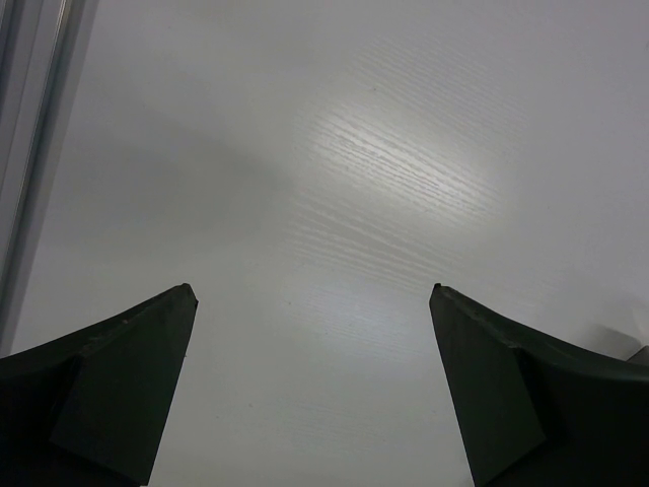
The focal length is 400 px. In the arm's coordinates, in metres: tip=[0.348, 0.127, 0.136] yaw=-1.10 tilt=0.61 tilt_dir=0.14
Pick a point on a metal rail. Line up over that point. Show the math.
Metal rail: pixel (30, 122)
Going straight down, the gripper lands at: (276, 216)
Gap right in the image ≈ -0.136 m
Gap up in the image ≈ 0.064 m
Image right, in the arm's axes = (cos(yaw), sin(yaw)) = (cos(-1.10), sin(-1.10)) = (0.454, -0.891)
Image up, in the arm's axes = (-sin(yaw), cos(yaw)) = (0.891, 0.454)
Move = gap right × image right + gap up × image up = -0.136 × (0.454, -0.891) + 0.064 × (0.891, 0.454) = (-0.005, 0.150) m
Goal = tip + move = (0.348, 0.127) + (-0.005, 0.150) = (0.343, 0.277) m
Length of the move = √((-0.005)² + 0.150²) = 0.150 m
Lined up to begin with (within 0.02 m)? 0.150 ≥ 0.02, so no
